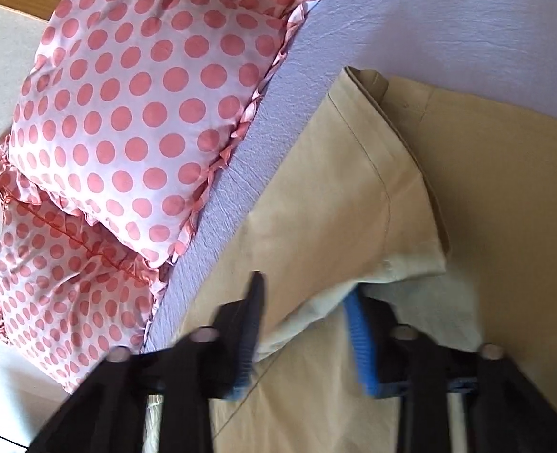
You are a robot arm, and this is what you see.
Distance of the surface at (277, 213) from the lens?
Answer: About 18.8 cm.
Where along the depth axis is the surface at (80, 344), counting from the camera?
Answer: About 42.1 cm.
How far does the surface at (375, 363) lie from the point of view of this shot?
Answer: About 7.1 cm.
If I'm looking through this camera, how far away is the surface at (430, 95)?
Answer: About 11.4 cm.
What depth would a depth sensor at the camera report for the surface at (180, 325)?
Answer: About 29.7 cm.
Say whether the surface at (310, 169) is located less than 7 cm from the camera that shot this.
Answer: Nope.
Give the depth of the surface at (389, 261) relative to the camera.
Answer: About 9.8 cm.
